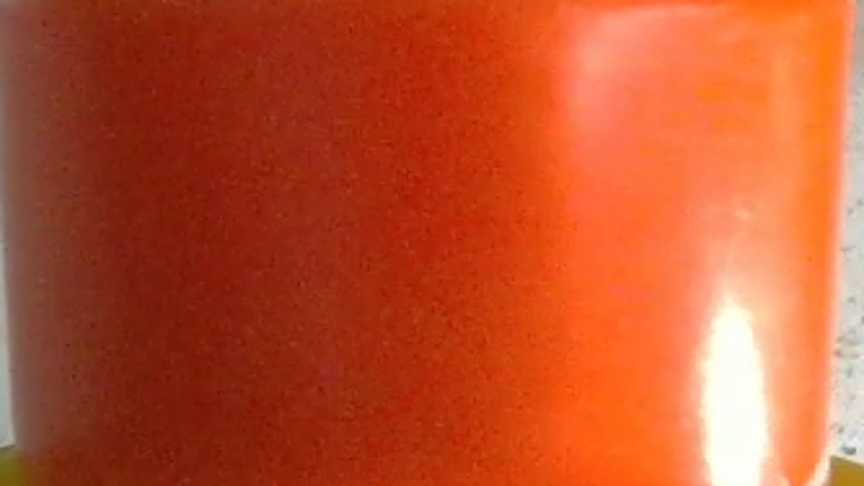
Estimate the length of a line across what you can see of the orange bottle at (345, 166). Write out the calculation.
True size ~ 4.9 cm
Edges: (1, 166), (842, 166)
Size in the image = 842 - 1 = 841 px
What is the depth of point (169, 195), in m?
0.05
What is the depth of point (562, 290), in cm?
5.0
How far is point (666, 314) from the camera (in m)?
0.05
